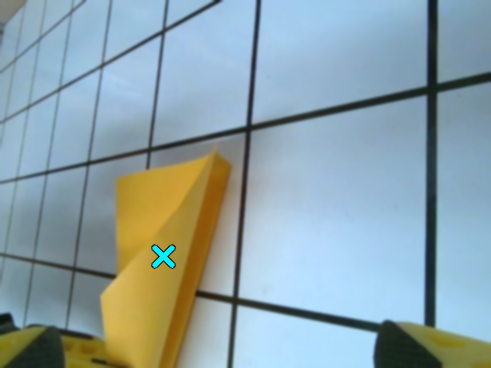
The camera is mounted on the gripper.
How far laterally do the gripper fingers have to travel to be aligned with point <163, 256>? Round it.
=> 3 centimeters to the left.
